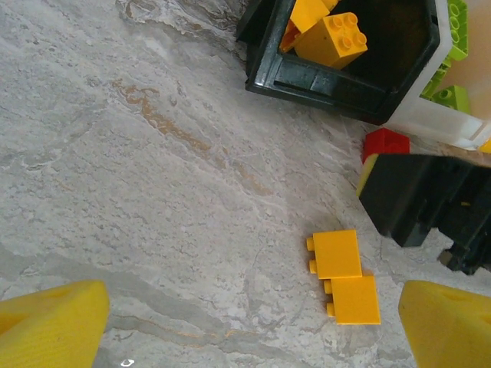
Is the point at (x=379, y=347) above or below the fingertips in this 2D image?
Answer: below
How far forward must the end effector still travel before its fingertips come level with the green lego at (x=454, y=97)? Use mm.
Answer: 219 mm
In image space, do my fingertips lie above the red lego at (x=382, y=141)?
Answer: no
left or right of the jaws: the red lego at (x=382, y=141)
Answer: right
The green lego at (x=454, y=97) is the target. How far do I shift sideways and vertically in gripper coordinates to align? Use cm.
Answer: right 18.8 cm / up 2.5 cm
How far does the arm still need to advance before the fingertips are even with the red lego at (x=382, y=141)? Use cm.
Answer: 16.7 cm
